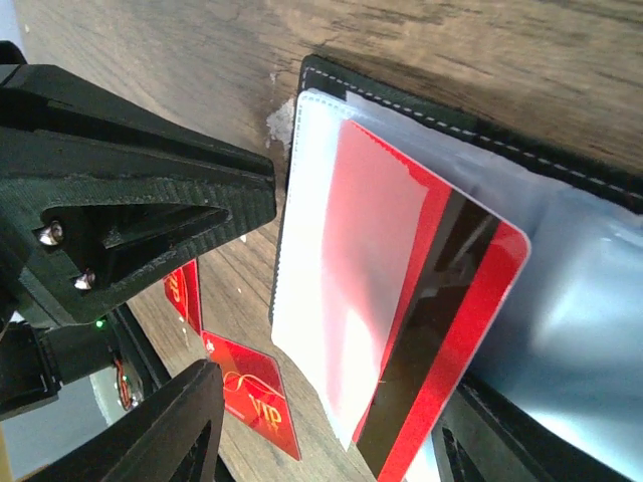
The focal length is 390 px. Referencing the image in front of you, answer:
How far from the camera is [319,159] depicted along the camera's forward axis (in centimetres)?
10.6

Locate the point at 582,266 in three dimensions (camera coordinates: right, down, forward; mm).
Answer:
(46, 4, 68)

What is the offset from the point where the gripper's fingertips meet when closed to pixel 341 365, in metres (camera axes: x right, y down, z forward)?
(0.005, 0.003, 0.022)

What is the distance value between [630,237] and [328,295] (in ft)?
0.246

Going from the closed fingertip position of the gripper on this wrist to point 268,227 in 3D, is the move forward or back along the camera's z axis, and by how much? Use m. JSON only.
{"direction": "forward", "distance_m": 0.058}

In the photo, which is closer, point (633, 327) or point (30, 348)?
point (633, 327)

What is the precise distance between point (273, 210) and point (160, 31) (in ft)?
0.387

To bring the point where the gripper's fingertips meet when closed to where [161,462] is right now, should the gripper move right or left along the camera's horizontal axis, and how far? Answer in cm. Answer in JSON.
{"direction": "left", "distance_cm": 2.8}

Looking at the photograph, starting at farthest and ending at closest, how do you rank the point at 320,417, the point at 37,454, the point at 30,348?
1. the point at 37,454
2. the point at 30,348
3. the point at 320,417

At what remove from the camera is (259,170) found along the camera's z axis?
129mm

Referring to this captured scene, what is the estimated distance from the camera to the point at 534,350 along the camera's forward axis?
0.254ft

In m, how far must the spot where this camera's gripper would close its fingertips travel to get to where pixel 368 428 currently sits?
0.025

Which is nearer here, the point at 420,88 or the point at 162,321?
the point at 420,88

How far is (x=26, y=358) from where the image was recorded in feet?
1.239

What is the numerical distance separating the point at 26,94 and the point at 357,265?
102 mm

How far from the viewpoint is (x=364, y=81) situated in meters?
0.098

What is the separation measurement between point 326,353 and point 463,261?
6.6cm

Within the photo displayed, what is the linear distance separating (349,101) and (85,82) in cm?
8.4

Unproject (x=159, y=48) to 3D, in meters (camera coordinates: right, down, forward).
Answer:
(-0.077, -0.092, 0.186)

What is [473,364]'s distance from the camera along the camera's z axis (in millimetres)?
90

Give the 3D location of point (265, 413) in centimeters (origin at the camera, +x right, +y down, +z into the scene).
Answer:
(-2.8, 8.9, 20.2)

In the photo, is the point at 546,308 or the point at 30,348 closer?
the point at 546,308

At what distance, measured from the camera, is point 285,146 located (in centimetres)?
13.2

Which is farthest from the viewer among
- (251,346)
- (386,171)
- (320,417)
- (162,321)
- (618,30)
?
(162,321)

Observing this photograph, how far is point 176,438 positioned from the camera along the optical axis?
0.230ft

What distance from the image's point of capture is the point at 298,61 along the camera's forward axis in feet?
0.383
